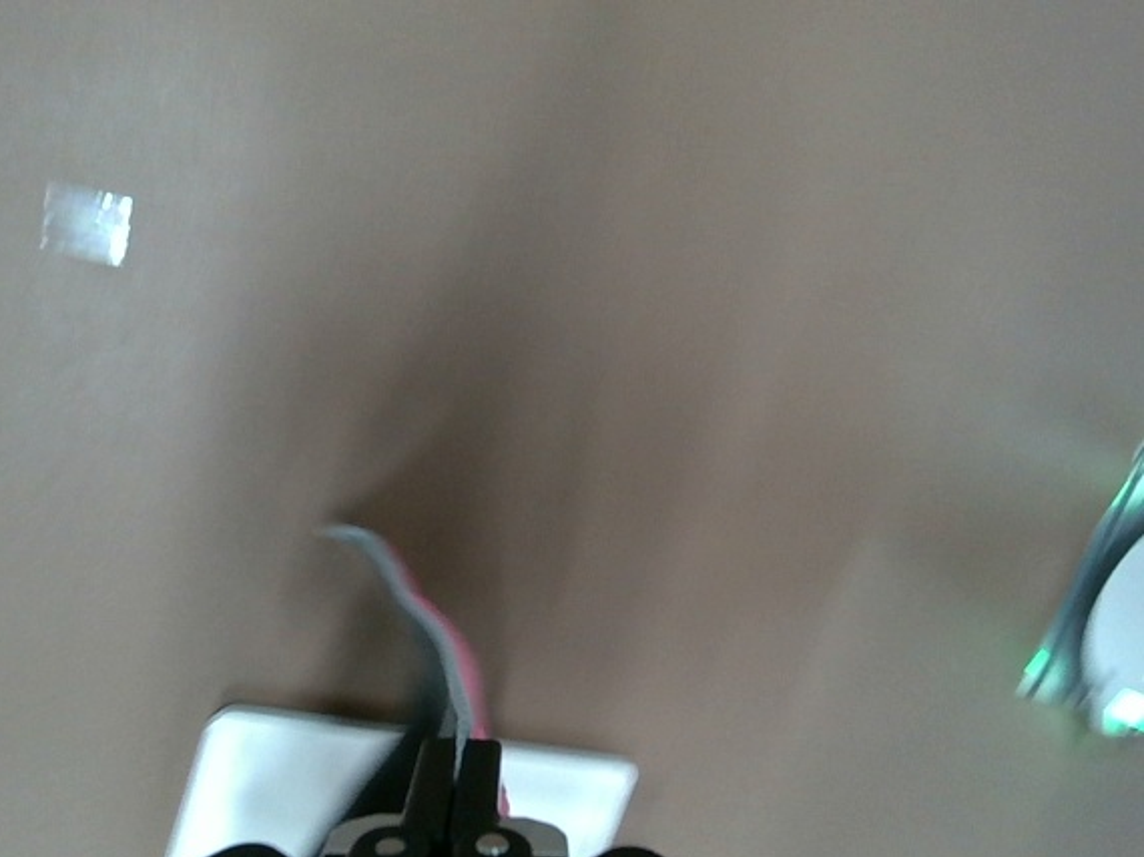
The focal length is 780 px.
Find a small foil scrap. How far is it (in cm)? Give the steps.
Pixel: (85, 219)
Endpoints: (79, 257), (92, 190)
Size in pixels = √((92 − 79)² + (257 − 190)²) = 68 px
Real size ≈ 2.7 cm
Distance from the camera = focal length × real size ÷ size in pixels = 780 × 2.7 ÷ 68 = 31.0 cm
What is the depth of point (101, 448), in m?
0.33
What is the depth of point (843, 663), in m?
0.49
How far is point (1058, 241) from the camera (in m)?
0.46
